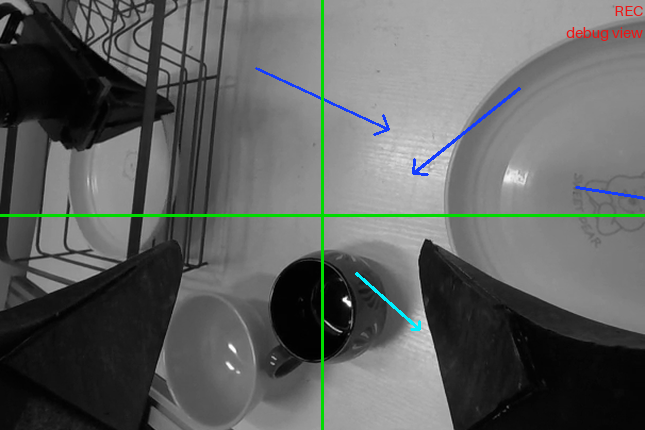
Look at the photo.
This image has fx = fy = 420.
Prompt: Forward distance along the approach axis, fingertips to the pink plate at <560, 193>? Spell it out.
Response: Nine centimetres.

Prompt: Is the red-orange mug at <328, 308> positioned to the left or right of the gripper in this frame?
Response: Right.

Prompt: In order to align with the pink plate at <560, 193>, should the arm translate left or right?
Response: Right.

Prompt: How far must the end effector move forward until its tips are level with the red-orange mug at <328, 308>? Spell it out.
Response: Seven centimetres.

